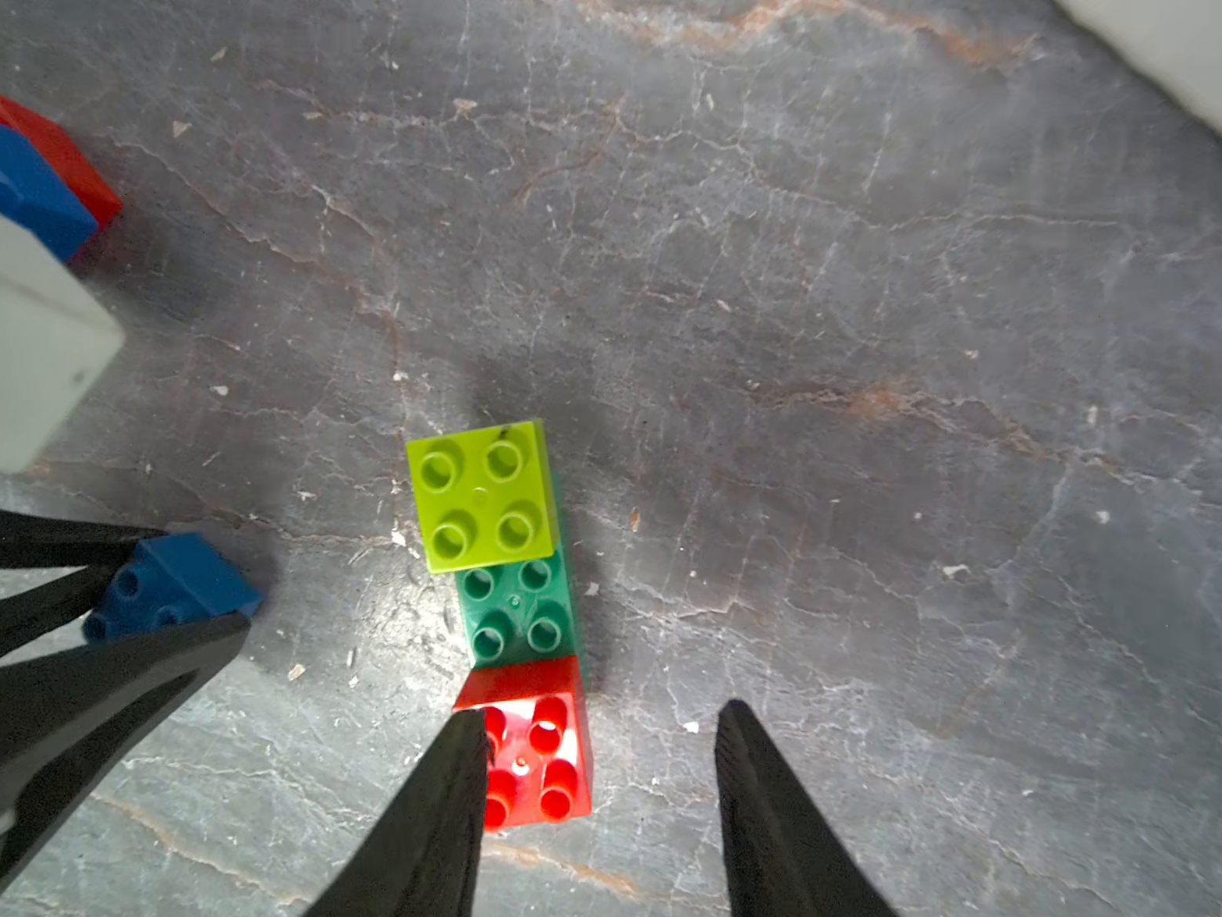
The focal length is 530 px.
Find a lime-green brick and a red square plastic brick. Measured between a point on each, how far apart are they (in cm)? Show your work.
Lime-green brick: pixel (484, 492), depth ≈ 13.0 cm
Red square plastic brick: pixel (531, 704), depth ≈ 13.2 cm
Offset in the image plane ≈ 5.1 cm
Depth offset = 13.2 - 13.0 = 0.2 cm
Total distance = √(offset in the image plane² + depth offset²) = √(5.1² + 0.2²) = 5.1 cm
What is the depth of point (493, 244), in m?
0.16
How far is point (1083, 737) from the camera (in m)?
0.17
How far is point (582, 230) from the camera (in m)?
0.16
